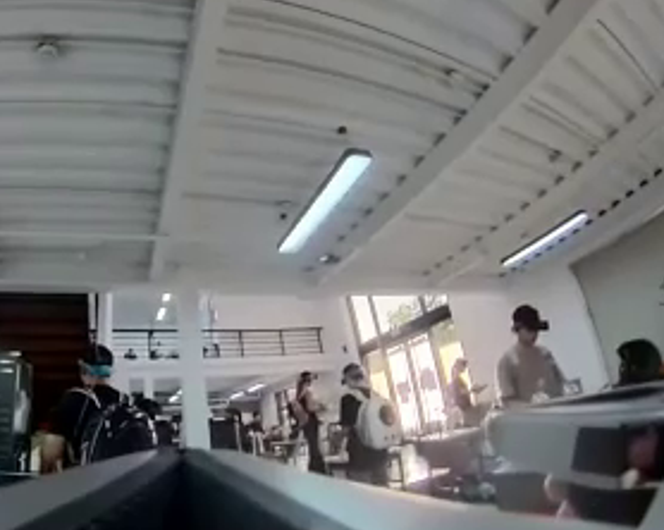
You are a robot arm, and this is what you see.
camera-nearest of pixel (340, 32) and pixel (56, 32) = pixel (56, 32)
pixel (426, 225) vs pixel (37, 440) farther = pixel (426, 225)
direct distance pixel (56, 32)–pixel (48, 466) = 308 cm
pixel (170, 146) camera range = 193 cm
